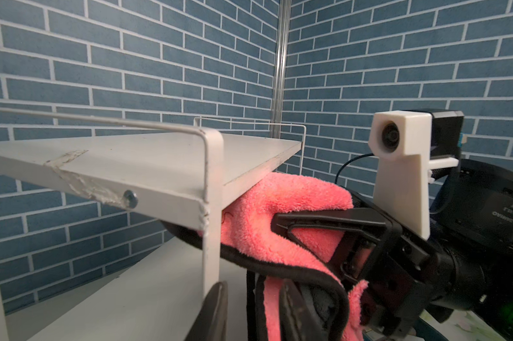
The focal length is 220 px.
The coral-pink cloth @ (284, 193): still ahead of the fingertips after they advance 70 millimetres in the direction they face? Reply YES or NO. NO
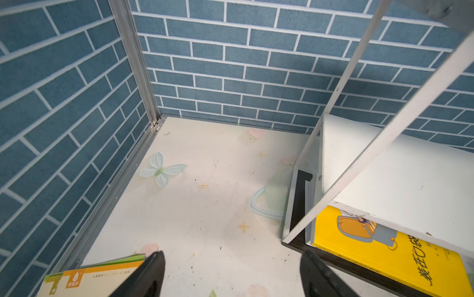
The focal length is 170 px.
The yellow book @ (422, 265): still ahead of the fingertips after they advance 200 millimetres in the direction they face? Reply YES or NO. NO
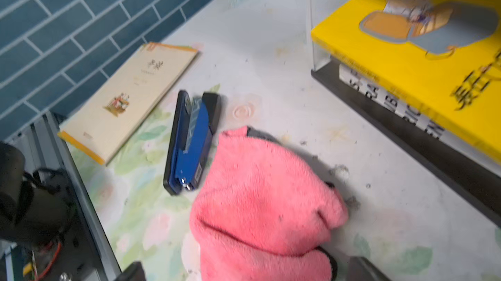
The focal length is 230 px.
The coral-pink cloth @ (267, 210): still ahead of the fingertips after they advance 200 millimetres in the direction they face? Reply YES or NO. NO
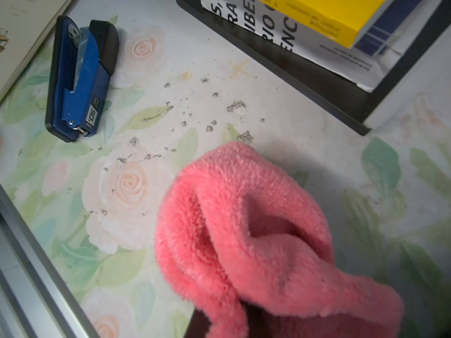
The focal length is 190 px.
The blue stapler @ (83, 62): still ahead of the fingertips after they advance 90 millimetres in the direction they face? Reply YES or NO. YES
